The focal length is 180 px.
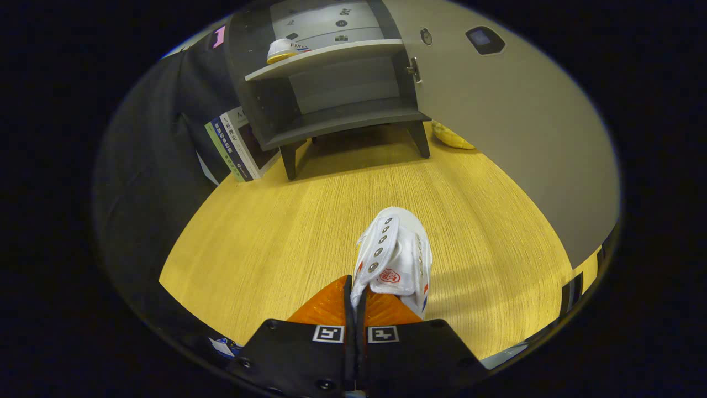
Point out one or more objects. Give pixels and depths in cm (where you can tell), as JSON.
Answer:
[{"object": "white shoe", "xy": [394, 254]}, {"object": "open shoe cabinet", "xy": [326, 83], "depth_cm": 41.5}]

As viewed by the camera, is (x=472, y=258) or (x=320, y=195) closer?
(x=472, y=258)

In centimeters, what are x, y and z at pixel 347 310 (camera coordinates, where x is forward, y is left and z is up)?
(8.7, 0.6, -6.8)

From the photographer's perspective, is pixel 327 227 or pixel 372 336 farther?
pixel 327 227

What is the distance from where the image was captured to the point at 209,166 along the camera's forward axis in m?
0.70

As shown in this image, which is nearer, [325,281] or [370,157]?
[325,281]

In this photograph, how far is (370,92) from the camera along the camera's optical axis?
0.43 metres

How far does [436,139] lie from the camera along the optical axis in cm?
42.9

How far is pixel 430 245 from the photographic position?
21.8 centimetres

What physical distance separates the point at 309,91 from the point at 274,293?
0.59m

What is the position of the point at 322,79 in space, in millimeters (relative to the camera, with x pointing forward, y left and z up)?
(407, 110, 433)

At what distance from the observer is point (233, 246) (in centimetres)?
29.9

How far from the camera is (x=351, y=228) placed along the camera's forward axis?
0.886 ft

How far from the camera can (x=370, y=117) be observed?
1.019ft

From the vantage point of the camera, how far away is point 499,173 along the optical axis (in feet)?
0.94

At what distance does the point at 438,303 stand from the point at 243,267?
12.08 inches

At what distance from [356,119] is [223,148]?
1.347 ft

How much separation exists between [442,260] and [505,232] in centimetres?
11.3
